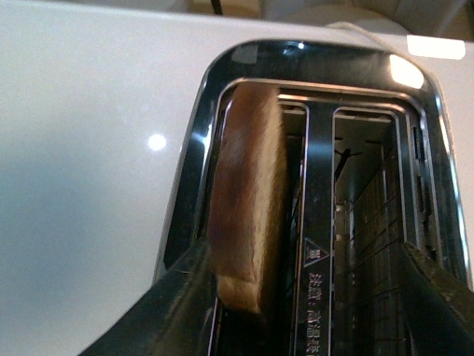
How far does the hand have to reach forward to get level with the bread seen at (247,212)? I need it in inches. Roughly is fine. 2 inches
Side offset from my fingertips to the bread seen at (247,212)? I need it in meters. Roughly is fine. 0.02 meters left
